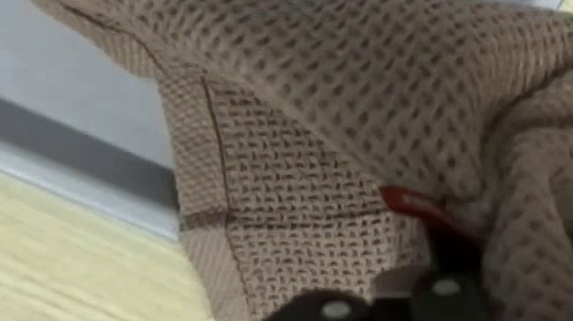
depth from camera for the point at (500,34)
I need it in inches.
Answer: 5.9 inches.
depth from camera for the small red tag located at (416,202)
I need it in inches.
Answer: 5.8 inches.
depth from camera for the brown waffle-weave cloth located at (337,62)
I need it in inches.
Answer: 5.9 inches.
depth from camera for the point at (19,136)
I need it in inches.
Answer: 11.1 inches.
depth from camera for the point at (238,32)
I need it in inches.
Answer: 6.3 inches.
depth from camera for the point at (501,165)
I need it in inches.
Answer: 5.7 inches.
